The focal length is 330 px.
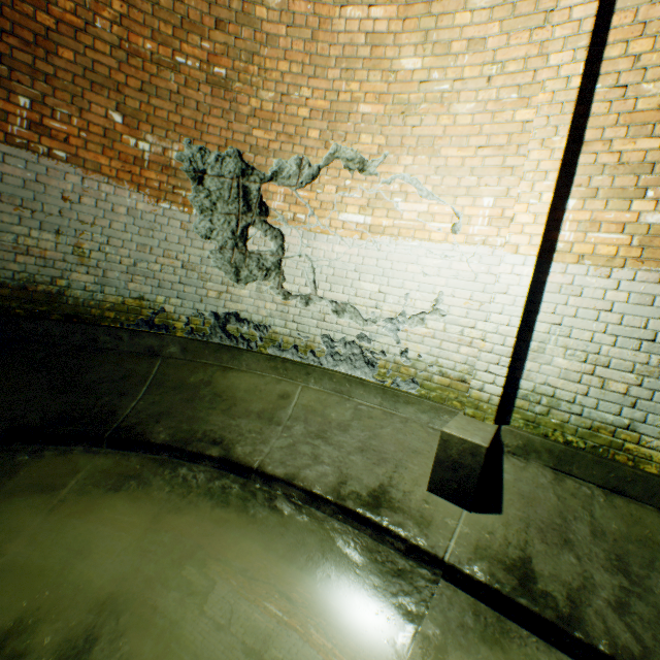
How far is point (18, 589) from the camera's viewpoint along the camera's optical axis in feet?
4.82

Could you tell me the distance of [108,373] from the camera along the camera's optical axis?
11.4ft

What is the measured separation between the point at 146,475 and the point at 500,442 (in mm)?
3027

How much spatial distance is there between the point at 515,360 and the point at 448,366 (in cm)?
62

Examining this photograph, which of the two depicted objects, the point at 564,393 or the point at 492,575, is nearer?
the point at 492,575

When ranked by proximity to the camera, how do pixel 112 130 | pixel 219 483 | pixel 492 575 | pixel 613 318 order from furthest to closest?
pixel 112 130, pixel 613 318, pixel 219 483, pixel 492 575

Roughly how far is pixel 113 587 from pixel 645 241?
420cm

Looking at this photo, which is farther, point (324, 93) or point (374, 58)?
point (324, 93)

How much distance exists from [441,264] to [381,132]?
61.8 inches

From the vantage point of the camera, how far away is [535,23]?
266 cm

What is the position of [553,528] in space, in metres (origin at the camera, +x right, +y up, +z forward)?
(1.63, -1.45, 2.41)

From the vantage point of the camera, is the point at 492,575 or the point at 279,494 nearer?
the point at 492,575

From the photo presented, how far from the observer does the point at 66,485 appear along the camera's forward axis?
217 cm

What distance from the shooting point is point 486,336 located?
3.09m

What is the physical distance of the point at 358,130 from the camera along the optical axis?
11.8 ft

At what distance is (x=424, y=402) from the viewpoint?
3.46 m

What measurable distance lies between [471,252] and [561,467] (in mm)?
2111

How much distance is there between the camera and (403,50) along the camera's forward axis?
124 inches

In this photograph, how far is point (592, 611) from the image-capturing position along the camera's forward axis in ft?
6.05

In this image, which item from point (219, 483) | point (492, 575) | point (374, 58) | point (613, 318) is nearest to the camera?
point (492, 575)

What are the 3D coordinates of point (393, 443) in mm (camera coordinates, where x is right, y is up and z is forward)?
(613, -1101, 3189)

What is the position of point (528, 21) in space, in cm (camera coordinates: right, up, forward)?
(161, 250, 268)

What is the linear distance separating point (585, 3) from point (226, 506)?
435cm
